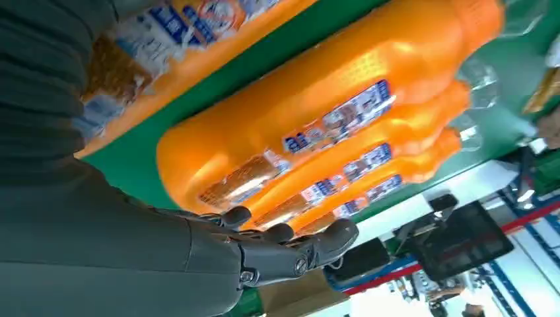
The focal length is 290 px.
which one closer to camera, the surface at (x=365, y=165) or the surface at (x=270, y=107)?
surface at (x=270, y=107)
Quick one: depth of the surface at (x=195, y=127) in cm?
19.1
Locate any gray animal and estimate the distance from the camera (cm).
Not visible.
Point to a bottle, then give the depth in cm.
(x=317, y=112), 17.9 cm
